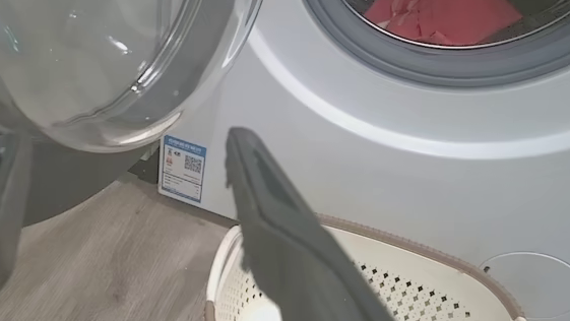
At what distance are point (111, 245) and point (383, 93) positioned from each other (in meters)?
0.45

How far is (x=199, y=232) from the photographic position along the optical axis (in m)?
0.80

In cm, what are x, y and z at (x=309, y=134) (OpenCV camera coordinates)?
(2.8, -3.3, 65.3)

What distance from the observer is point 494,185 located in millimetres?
633

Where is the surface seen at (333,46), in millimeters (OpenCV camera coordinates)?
(55, -130, 590)

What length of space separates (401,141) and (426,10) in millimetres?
184

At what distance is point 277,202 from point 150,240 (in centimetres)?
72.5

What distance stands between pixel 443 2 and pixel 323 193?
0.940 feet

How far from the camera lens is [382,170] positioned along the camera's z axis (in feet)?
2.16

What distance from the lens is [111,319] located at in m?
0.66

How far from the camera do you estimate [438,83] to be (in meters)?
0.59

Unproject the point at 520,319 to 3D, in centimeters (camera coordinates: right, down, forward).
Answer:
(21.7, 14.9, 57.4)

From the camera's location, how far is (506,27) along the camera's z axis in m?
0.61

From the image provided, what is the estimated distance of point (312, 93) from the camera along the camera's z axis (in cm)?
63.1

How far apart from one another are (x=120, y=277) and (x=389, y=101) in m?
0.43

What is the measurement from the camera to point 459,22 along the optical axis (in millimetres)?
671

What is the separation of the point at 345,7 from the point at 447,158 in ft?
0.67

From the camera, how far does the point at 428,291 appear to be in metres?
0.65
